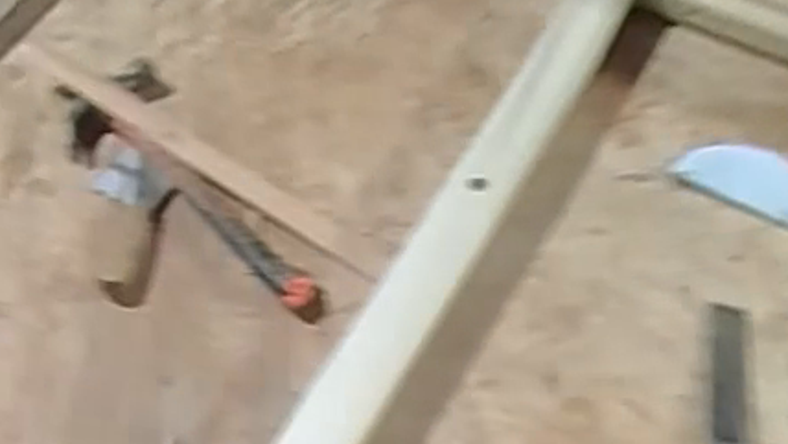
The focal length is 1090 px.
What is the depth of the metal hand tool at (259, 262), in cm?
82.4
